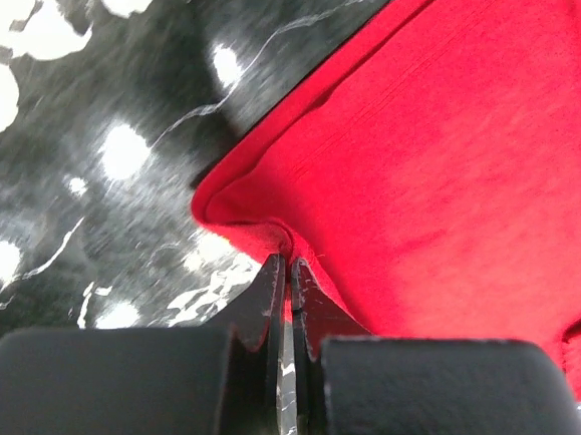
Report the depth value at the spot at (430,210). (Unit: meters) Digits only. 0.232
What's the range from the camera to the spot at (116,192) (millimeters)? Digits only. 169
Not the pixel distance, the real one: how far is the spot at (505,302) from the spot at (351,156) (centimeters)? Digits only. 22.3
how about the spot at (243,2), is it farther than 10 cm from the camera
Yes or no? Yes
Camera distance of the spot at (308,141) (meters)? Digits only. 0.179
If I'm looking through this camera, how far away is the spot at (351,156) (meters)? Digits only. 0.192
